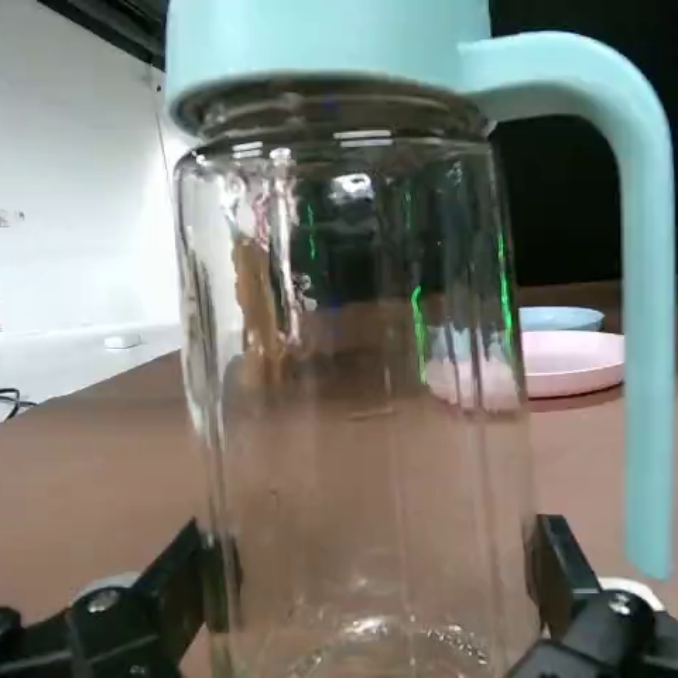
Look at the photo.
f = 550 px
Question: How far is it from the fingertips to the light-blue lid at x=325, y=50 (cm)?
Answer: The light-blue lid at x=325, y=50 is located 12.0 centimetres from the end effector's fingertips.

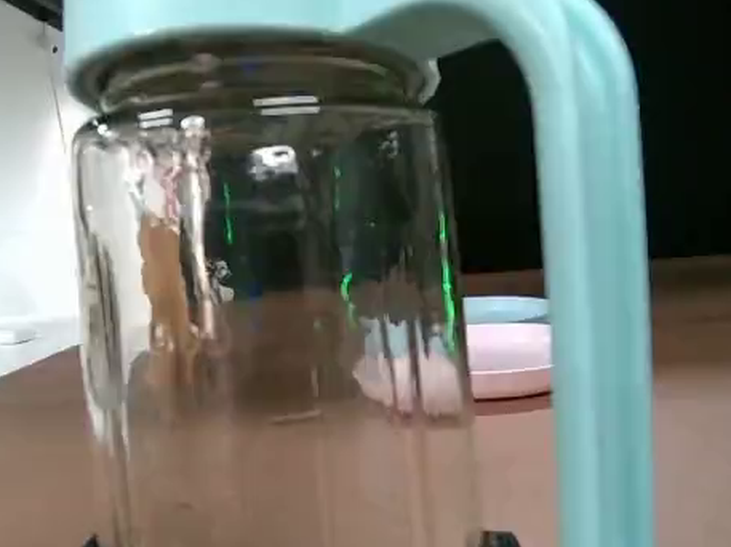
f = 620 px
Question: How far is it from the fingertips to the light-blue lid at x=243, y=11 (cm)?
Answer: The light-blue lid at x=243, y=11 is located 11.9 centimetres from the end effector's fingertips.

